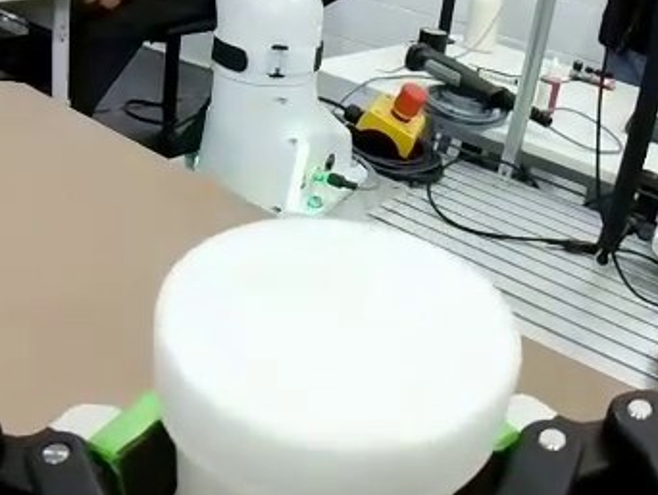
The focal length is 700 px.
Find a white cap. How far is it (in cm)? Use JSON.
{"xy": [339, 359], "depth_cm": 9.4}
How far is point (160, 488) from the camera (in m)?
0.113
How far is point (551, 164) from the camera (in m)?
0.922
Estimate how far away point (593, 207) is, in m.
0.867
